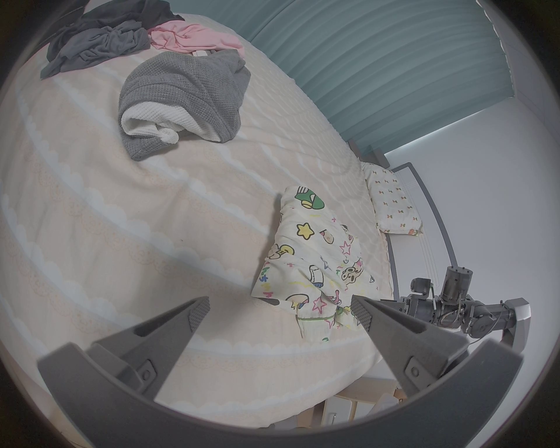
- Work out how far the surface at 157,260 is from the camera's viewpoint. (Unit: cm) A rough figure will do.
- It's roughly 11 cm from the lens.
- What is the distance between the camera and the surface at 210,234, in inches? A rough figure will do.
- Depth: 6 in.
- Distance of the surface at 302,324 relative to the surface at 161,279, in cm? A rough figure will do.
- Around 20 cm.
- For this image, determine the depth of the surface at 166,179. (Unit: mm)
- Estimated at 140 mm.
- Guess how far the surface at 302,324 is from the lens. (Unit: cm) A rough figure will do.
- The camera is 20 cm from the surface at 302,324.
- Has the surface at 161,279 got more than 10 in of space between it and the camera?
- No.
